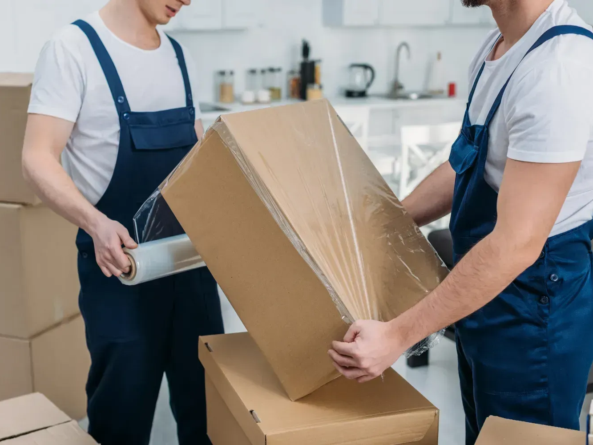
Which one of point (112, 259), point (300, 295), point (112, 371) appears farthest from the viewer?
point (112, 371)

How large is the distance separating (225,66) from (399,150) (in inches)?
59.2

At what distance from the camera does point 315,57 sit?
4.76 m

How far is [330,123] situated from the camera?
1.21m

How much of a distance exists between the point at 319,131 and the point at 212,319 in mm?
639

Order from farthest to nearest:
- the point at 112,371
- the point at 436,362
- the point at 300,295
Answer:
the point at 436,362
the point at 112,371
the point at 300,295

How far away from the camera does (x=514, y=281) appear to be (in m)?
1.08

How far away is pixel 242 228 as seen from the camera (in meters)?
1.04

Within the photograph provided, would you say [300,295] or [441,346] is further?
[441,346]

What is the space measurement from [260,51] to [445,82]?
5.44ft

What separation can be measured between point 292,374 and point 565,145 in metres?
0.55

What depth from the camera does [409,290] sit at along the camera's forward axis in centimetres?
110

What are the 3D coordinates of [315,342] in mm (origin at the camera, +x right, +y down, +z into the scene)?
(30, 190, 1024)

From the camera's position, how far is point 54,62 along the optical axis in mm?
1394

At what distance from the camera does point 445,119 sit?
5022 mm

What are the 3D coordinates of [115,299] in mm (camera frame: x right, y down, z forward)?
(-416, 177, 1482)

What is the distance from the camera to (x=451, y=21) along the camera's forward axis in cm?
491

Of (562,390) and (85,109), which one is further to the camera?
(85,109)

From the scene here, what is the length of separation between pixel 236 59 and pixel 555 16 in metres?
3.67

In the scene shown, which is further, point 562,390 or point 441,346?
point 441,346

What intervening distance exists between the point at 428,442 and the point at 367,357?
0.22 m

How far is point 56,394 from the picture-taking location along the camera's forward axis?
207 cm

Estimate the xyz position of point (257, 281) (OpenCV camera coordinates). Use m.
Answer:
(-0.06, 0.10, 1.05)
